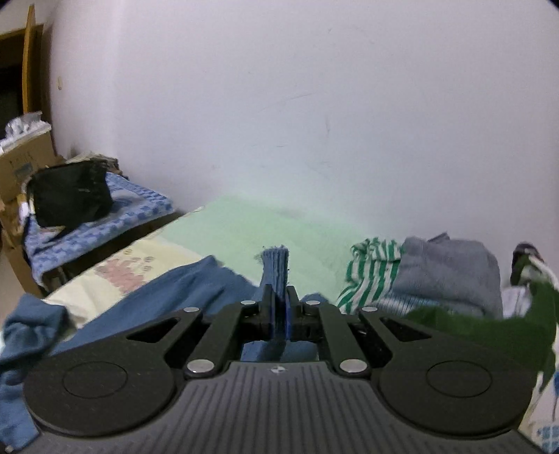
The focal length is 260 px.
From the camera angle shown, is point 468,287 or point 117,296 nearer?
point 468,287

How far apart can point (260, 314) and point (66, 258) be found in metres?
0.599

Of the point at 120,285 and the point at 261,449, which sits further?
the point at 120,285

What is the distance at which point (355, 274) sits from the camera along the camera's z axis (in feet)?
1.291

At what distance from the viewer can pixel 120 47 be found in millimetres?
663

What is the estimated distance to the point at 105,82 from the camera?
0.785m

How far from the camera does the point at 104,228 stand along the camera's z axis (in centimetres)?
55.0

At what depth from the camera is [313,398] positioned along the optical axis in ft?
0.150

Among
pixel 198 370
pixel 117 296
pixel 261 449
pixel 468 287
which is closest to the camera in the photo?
pixel 261 449

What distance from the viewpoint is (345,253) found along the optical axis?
1.648ft

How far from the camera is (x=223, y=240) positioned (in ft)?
1.725

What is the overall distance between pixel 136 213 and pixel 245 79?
0.437 metres

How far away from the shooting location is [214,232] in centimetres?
54.8

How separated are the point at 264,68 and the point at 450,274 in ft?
1.702

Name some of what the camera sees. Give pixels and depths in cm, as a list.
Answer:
- black bag (70,199): 51.8 cm
- blue garment (276,268): 14.7 cm
- striped green-white cloth (369,272): 39.2 cm
- grey garment (450,276): 29.0 cm

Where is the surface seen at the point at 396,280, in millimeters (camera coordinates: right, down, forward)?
(170, 80, 345)

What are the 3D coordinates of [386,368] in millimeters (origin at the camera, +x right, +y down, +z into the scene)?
(26, 35, 53)

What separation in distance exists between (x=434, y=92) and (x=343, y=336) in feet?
1.506
